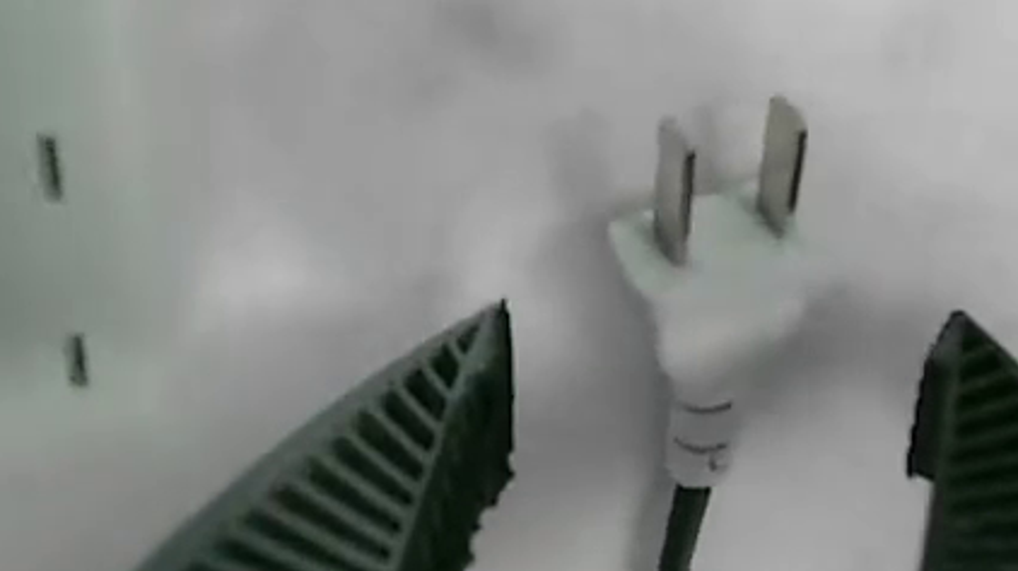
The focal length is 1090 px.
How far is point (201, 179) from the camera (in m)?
0.143
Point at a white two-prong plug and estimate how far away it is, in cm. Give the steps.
Position in the image: (717, 263)
Opposite edges: (639, 295), (811, 289)
Span in pixels = sqrt((811 - 639)^2 + (295 - 289)^2) = 172 px
True span: about 2.2 cm
Depth = focal length * true span / span in pixels = 1090 * 2.2 / 172 = 13.9 cm
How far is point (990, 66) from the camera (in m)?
0.146
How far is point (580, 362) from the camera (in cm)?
15.6
